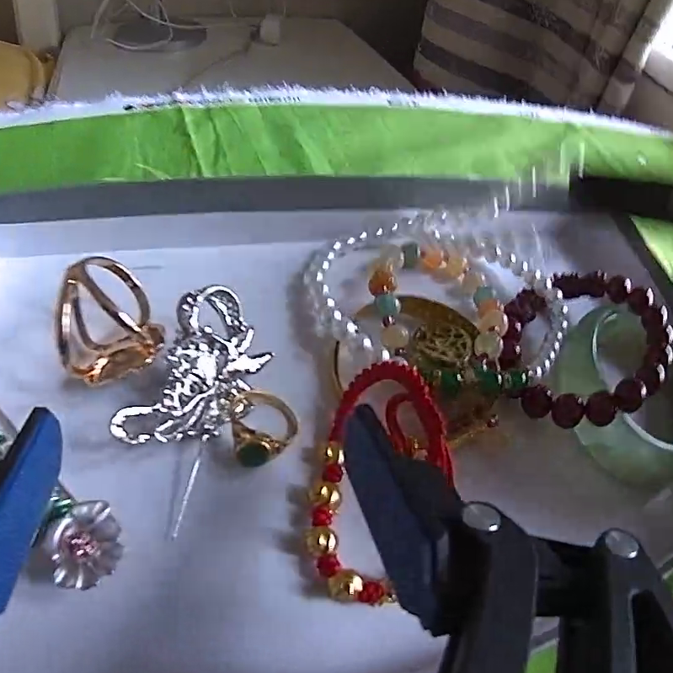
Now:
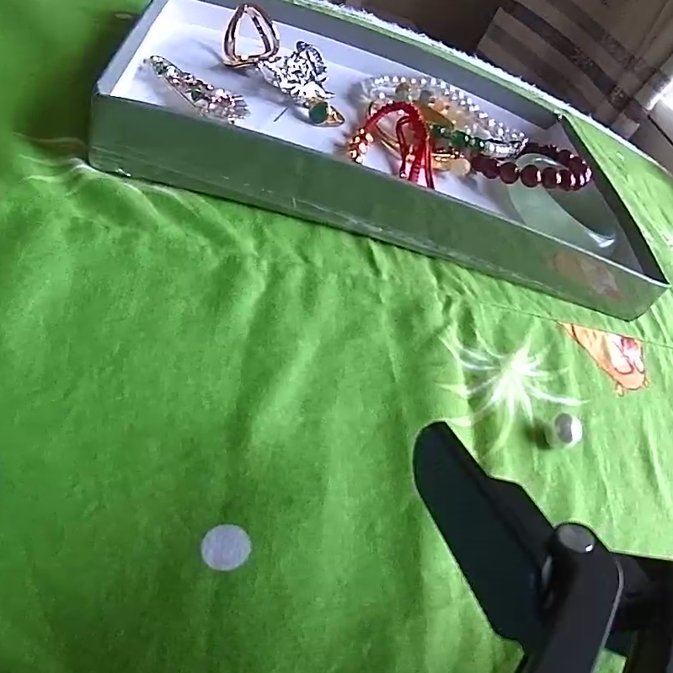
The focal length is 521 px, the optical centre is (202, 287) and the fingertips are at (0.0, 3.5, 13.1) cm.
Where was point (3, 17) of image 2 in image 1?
out of view
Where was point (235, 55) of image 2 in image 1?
[92, 350]
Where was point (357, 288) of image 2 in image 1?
out of view
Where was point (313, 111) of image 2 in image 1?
[240, 441]
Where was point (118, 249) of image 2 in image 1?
out of view
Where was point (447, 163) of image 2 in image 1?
[476, 442]
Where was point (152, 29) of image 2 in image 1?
out of view
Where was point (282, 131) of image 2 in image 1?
[191, 531]
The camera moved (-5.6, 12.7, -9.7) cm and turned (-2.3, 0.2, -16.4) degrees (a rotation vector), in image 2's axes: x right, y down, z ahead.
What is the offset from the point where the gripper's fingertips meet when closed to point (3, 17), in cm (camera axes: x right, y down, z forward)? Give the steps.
In image 1: out of view, so can't triangulate
Estimated depth ≈ 26.4 cm
Right of the camera ≈ -11.9 cm
Down from the camera ≈ -16.1 cm
From the fingertips = (right, down, depth) − fingertips = (-11.9, -16.1, 26.4) − (0.0, 3.5, 13.1) = (-11.9, -19.6, 13.3) cm
Between the fingers? no
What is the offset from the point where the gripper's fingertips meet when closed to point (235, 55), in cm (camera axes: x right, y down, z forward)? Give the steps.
In image 1: (92, 350)
Lens distortion: too large to triangulate
Estimated depth ≈ 25.5 cm
Right of the camera ≈ 1.7 cm
Down from the camera ≈ -12.2 cm
From the fingertips = (right, down, depth) − fingertips = (1.7, -12.2, 25.5) − (0.0, 3.5, 13.1) = (1.7, -15.7, 12.4) cm
Between the fingers? no
